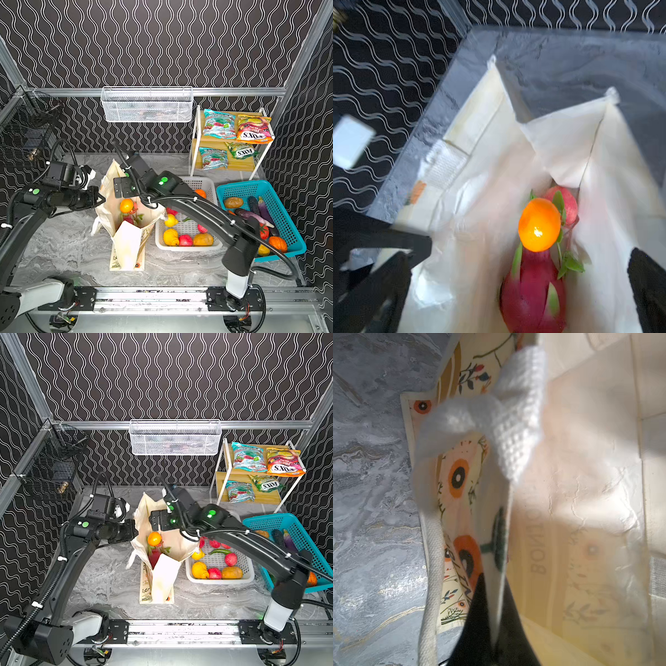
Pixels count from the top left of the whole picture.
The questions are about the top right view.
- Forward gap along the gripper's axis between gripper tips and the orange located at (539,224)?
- 14.3 centimeters
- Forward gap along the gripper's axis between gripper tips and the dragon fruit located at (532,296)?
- 10.7 centimeters
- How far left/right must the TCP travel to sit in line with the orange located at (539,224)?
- 2.7 centimeters right
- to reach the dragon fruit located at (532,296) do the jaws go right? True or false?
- true
